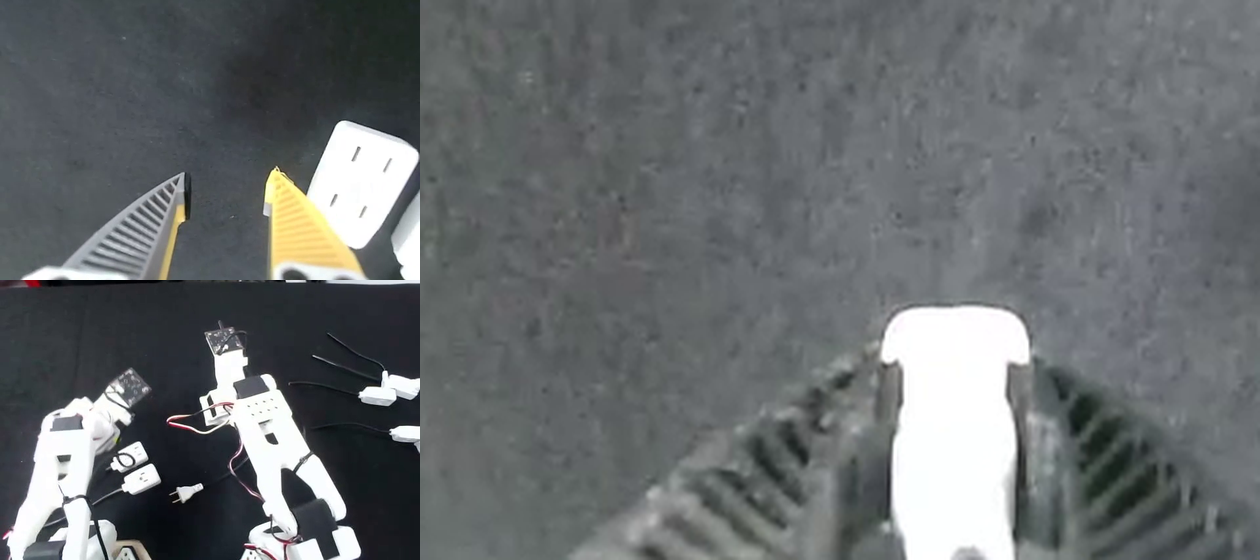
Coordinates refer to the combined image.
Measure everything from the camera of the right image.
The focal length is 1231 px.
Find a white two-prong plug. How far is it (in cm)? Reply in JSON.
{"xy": [959, 469], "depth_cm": 11.7}
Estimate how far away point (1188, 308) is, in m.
0.184
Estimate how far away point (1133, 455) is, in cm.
11.0
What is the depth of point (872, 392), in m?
0.121
